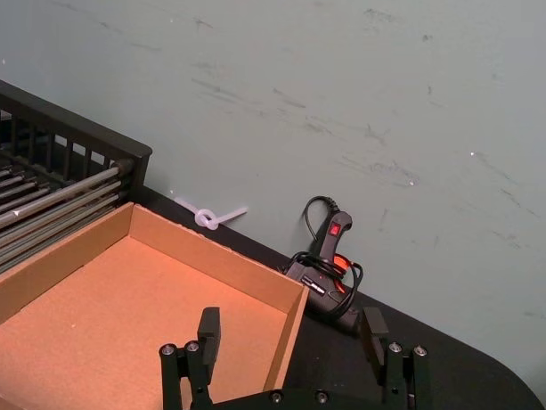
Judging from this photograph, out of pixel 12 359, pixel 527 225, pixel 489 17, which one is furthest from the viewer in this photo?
pixel 527 225

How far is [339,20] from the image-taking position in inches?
13.32

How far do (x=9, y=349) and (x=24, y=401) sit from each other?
4.1cm

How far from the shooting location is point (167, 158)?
45.7cm

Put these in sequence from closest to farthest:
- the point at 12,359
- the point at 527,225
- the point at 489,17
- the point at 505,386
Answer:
the point at 12,359 < the point at 489,17 < the point at 527,225 < the point at 505,386

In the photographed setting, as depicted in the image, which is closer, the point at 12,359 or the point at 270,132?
the point at 12,359

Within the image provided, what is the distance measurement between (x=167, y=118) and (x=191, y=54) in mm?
83

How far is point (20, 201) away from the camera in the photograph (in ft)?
1.12

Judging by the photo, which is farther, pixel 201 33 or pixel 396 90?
pixel 201 33

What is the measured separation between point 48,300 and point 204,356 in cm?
19.2

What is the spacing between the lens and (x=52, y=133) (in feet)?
1.21

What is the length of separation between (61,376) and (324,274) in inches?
9.28

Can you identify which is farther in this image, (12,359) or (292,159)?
(292,159)

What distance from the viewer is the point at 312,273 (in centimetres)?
35.7

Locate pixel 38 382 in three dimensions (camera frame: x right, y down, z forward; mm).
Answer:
(-149, 114, 222)

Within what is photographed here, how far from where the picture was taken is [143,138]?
0.46 m

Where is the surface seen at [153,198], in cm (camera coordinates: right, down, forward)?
(-15.7, -0.9, 46.3)

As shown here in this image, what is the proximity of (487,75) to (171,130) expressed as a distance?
34.6cm

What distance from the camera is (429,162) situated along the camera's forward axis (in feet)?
1.16

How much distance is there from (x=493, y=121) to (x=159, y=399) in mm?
365

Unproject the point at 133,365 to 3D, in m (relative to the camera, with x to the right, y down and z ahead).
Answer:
(-0.102, 0.117, 0.252)

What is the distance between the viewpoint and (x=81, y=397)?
0.22 m

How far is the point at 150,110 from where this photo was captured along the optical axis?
442 mm
